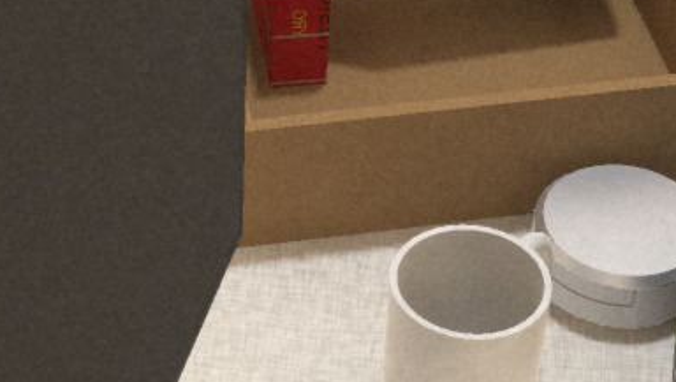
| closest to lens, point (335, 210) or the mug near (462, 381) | the mug near (462, 381) |
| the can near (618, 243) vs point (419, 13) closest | the can near (618, 243) |
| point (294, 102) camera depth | 117 cm |
